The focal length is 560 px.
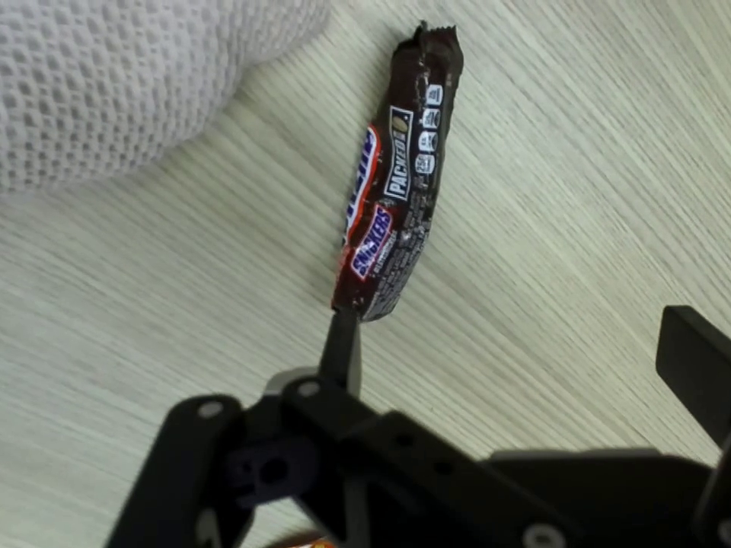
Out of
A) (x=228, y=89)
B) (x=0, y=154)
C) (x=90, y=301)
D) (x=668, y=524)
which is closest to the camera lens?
(x=668, y=524)

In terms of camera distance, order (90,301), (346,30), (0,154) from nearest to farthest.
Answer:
(0,154), (346,30), (90,301)

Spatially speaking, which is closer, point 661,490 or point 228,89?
point 661,490

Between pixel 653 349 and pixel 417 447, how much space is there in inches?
10.76

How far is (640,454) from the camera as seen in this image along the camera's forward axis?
0.091 metres

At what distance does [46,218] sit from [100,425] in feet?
0.320

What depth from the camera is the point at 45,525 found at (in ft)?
0.905

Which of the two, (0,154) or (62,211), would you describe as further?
(62,211)

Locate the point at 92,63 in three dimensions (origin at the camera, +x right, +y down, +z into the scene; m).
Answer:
(-0.079, -0.061, 0.167)

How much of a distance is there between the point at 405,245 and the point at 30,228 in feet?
0.482

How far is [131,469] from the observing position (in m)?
0.274

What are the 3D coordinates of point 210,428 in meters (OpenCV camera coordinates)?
(-0.028, 0.028, 0.102)

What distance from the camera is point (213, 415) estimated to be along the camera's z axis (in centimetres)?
10.6

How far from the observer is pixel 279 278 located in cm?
25.3

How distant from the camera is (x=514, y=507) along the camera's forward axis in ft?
0.241

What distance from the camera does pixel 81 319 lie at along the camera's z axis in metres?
0.243

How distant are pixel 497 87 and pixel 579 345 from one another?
0.148 meters

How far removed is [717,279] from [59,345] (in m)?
0.332

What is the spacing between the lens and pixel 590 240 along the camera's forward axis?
0.275m

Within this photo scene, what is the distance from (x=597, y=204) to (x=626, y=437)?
0.155 m

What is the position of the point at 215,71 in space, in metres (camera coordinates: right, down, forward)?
(-0.048, -0.066, 0.183)

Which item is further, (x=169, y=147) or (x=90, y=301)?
(x=90, y=301)

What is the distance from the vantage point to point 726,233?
289 millimetres
